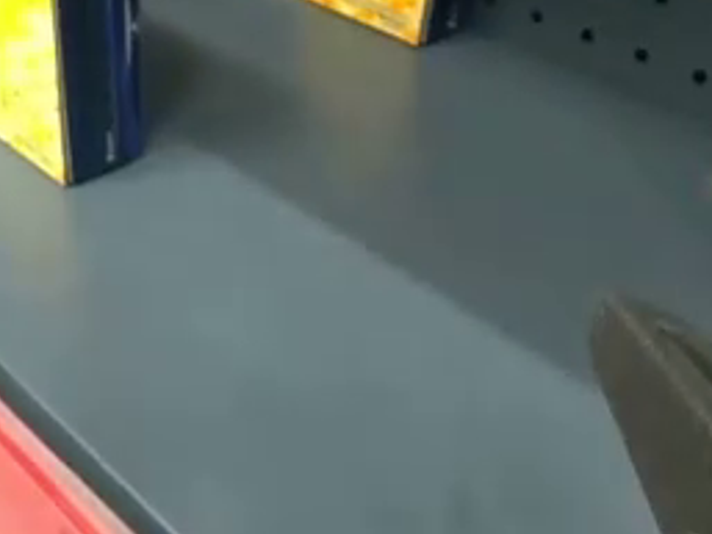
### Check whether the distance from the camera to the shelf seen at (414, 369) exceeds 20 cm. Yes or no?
yes

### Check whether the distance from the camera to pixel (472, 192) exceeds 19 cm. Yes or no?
yes

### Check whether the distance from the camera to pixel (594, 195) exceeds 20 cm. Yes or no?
yes

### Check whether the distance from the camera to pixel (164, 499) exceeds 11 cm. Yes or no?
yes

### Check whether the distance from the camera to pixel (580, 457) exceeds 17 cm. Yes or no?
yes

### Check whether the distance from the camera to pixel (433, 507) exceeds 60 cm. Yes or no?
no

